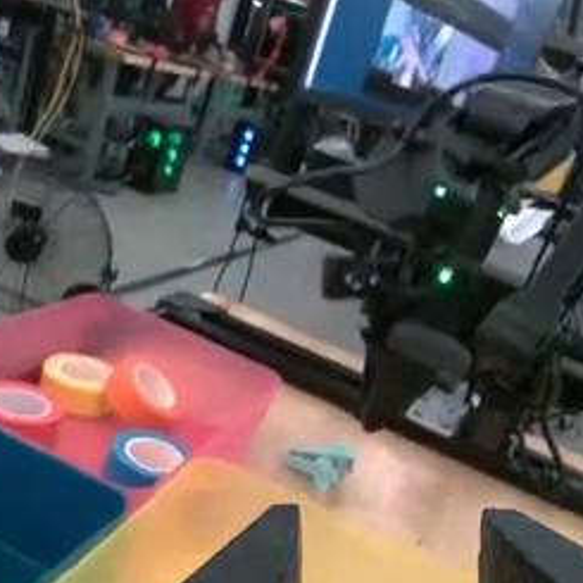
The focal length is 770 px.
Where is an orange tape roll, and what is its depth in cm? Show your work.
Position in the image: (141, 391)
Edge pixels: (108, 393), (174, 393)
Apparent size = 174 - 108 = 66 px
Actual size: about 5.2 cm
Depth = focal length * actual size / apparent size = 770 * 5.2 / 66 = 60.7 cm
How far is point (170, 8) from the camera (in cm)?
433.1
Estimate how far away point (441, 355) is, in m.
0.538
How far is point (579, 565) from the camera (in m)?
0.084
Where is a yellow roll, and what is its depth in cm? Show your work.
Position in the image: (77, 374)
Edge pixels: (41, 385), (105, 385)
Apparent size = 105 - 41 = 64 px
Actual size: about 4.8 cm
Depth = focal length * actual size / apparent size = 770 * 4.8 / 64 = 57.8 cm
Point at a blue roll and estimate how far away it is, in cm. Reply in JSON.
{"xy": [146, 458], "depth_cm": 53.4}
